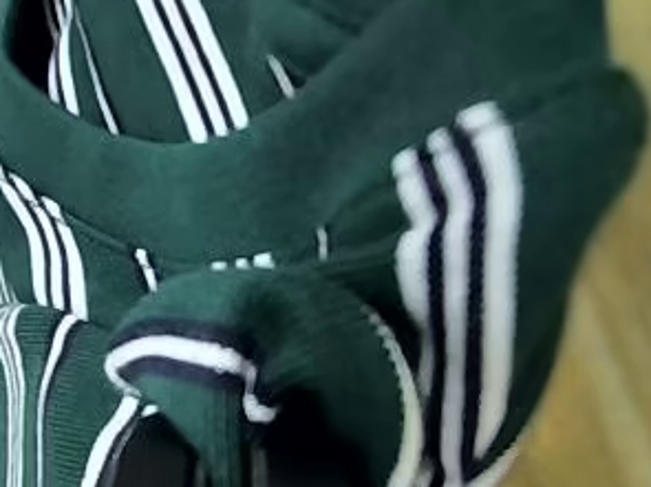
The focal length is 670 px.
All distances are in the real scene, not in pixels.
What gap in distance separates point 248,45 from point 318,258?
0.041 m

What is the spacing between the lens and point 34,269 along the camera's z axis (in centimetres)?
14.4

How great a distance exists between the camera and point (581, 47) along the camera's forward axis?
0.087 m

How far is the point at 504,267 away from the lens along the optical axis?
8.3 centimetres

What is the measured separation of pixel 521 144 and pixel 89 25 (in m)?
0.094

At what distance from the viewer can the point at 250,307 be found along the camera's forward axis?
2.99 inches

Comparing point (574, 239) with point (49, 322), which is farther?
point (49, 322)

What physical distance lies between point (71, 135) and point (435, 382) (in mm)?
93

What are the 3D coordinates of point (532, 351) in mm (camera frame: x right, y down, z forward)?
(24, 13, 82)

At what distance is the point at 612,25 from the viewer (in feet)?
0.294

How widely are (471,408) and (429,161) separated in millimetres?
31

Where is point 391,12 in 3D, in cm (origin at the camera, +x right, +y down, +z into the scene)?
(0.8, -3.0, 9.6)

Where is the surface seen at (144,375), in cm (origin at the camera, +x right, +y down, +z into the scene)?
(-2.2, 1.6, 7.8)

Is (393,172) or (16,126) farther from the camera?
(16,126)

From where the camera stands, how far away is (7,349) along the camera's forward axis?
0.140 meters

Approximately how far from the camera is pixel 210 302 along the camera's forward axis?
0.079m

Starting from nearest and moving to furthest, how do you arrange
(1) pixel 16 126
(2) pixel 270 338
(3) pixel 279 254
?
(2) pixel 270 338, (3) pixel 279 254, (1) pixel 16 126

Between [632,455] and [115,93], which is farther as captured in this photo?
[115,93]

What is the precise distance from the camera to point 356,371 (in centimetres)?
7.4

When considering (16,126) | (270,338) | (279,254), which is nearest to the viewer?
(270,338)

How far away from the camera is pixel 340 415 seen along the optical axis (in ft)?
0.240

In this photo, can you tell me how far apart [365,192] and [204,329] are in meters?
0.031
